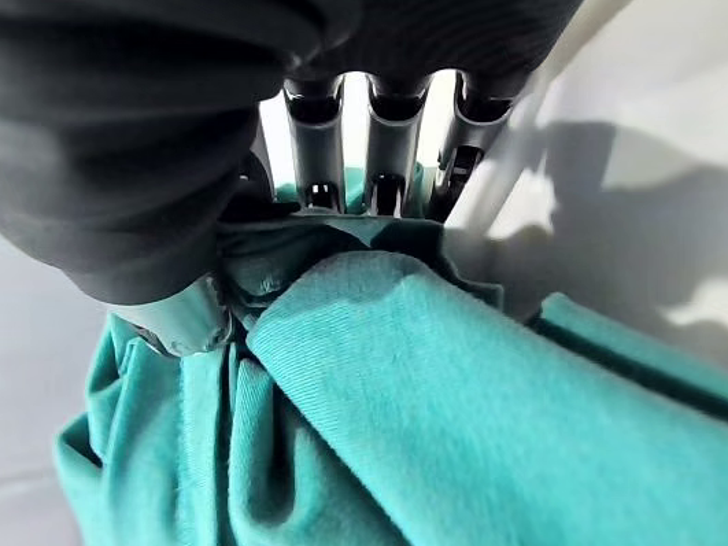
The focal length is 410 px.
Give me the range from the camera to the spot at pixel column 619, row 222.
9.5cm
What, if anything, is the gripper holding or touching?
A teal piece of fabric
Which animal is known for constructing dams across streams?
The beaver is known for constructing dams across streams.
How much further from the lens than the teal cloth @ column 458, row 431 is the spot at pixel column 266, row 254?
2.1cm
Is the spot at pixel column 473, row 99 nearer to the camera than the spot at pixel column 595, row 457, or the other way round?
the spot at pixel column 595, row 457
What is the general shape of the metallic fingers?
Long and roughly cylindrical
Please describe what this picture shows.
A robotic hand with metallic fingers and a dark covering is gripping a bunched teal fabric above a pale surface in bright light.
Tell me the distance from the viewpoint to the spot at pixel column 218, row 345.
9.3cm
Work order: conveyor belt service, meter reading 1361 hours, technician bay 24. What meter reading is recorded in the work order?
1361 hours
